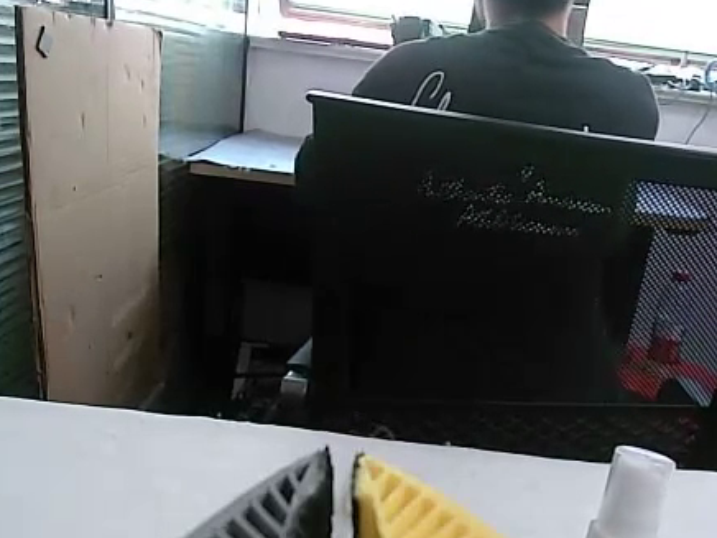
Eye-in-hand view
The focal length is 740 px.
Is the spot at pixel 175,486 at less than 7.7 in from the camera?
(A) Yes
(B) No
B

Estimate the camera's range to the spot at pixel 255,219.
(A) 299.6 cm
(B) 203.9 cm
B

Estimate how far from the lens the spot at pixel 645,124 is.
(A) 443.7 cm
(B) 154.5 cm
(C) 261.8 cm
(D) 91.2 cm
D

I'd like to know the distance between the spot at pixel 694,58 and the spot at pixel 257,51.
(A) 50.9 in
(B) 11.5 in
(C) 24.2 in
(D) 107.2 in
A

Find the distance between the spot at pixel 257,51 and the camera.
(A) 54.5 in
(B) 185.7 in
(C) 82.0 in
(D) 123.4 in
C

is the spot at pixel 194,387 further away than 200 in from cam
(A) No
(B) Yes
A

